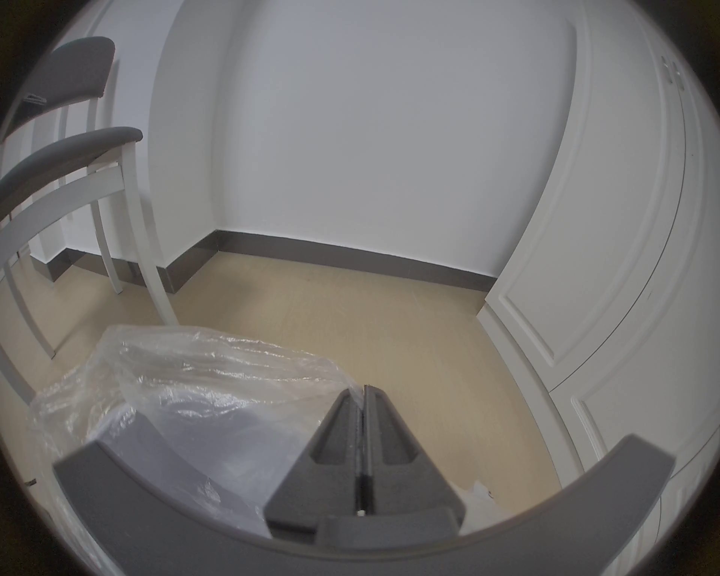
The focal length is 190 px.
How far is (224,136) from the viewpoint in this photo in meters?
0.44

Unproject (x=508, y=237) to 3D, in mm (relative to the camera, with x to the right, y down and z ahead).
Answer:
(673, -232, 734)

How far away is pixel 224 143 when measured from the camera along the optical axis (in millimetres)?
456

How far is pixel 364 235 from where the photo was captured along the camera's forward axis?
70.5 cm

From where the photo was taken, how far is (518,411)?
1.276 ft

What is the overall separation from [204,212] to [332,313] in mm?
564

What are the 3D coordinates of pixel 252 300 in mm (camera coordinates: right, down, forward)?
(-318, 33, 526)

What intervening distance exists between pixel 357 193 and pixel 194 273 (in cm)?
62.5

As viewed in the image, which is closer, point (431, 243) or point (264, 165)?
point (264, 165)

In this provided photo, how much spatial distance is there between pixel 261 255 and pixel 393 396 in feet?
2.20

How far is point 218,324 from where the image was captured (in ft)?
1.40

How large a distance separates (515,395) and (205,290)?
98.7 cm

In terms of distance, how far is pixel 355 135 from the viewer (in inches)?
19.66

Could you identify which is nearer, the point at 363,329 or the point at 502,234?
the point at 363,329

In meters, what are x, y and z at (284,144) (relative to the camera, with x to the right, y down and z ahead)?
(-0.236, -0.450, 0.495)

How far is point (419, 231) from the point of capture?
0.71 metres

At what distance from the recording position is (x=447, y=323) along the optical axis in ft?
2.11

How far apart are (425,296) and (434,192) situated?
1.291 feet

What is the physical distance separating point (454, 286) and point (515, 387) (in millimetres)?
525

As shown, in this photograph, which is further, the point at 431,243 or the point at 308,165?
the point at 431,243

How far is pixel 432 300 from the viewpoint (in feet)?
2.44
